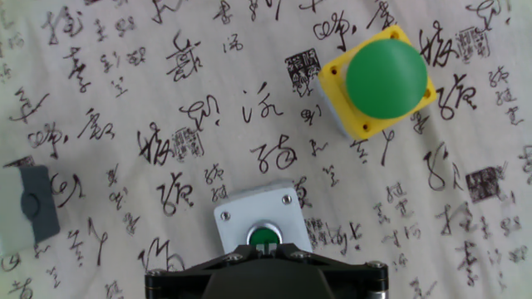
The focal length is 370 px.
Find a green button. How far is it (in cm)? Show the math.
Location: (386, 79)
Edge pixels: (346, 78), (426, 78)
Size in the image = 426 - 346 = 80 px
True size ≈ 5.9 cm
Distance from the camera = focal length · true size / size in the image = 370 · 5.9 / 80 = 27.3 cm
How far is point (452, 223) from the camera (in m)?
0.367
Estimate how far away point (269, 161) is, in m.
0.370
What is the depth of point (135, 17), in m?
0.364
